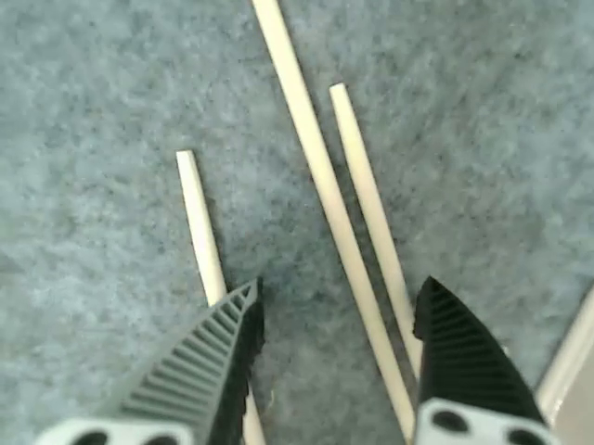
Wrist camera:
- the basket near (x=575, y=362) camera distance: 14 cm
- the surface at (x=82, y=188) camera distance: 11 cm
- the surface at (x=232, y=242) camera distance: 12 cm
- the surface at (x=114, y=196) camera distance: 11 cm
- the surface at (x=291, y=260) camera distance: 12 cm
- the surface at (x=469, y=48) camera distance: 11 cm
